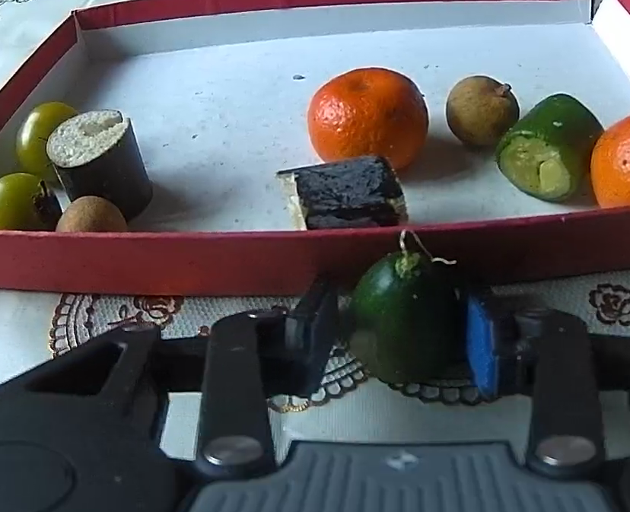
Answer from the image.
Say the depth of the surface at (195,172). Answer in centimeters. 22.5 cm
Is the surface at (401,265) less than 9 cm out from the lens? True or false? false
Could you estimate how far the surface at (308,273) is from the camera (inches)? 6.5 in
